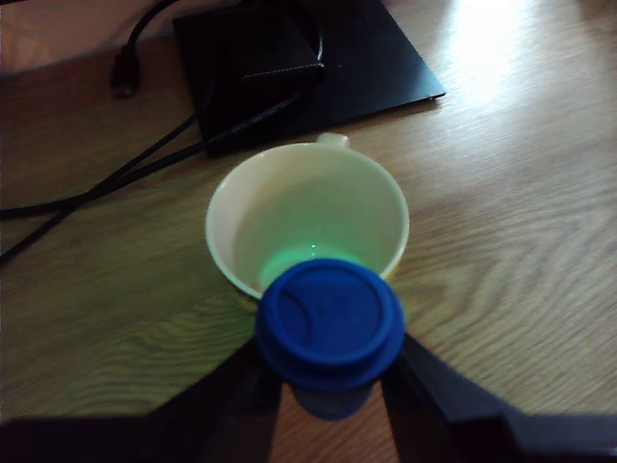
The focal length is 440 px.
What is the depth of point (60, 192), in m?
0.294
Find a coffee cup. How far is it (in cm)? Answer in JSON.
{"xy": [306, 217], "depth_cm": 22.4}
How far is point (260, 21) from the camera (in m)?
0.337
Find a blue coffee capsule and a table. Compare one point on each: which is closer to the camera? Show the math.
Blue coffee capsule: pixel (328, 327), depth ≈ 9.1 cm
Table: pixel (502, 241), depth ≈ 25.4 cm
Depths: 9.1 < 25.4
Closer to the camera: blue coffee capsule
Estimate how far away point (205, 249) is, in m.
0.263
